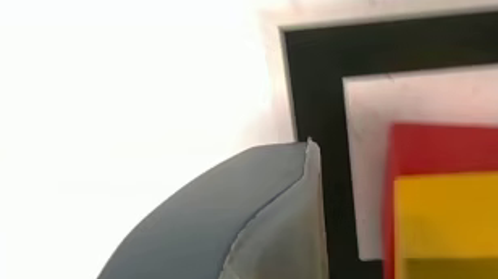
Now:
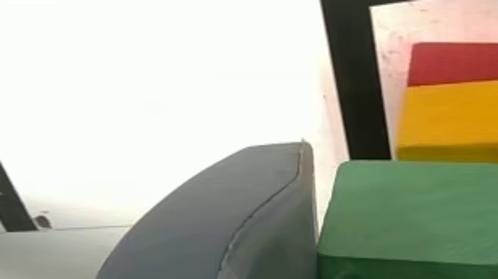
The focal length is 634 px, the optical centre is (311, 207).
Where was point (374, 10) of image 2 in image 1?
[348, 82]
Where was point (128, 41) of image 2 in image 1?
[48, 108]
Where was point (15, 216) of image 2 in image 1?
out of view
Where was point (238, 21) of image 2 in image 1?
[186, 91]
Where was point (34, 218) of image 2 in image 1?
out of view
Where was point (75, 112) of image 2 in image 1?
out of view
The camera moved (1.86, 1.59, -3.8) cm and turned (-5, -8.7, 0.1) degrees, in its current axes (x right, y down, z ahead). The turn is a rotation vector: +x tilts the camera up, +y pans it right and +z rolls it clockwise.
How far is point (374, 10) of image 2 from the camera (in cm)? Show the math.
In image 1: (348, 82)
Lens distortion: small
Without the rotation = (348, 82) rotated by (5, 8.7, -0.1) degrees = (448, 20)
Parallax in x = 448 - 374 = 74 px
Pixels from centre = 448 - 311 = 137 px
Depth = (focal length * move right - pixels from centre * move ahead) / parallax = (634 * 1.86 - 137 * (-3.8)) / 74 = (1179.24 - (-520.6)) / 74 = 1699.84 / 74 = 23.0 cm
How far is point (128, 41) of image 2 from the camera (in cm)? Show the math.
In image 1: (48, 108)
Lens distortion: small
Without the rotation = (48, 108) rotated by (5, 8.7, -0.1) degrees = (151, 57)
Parallax in x = 151 - 128 = 23 px
Pixels from centre = 151 - 311 = -160 px
Depth = (focal length * move right - pixels from centre * move ahead) / parallax = (634 * 1.86 - (-160) * (-3.8)) / 23 = (1179.24 - 608) / 23 = 571.24 / 23 = 24.8 cm
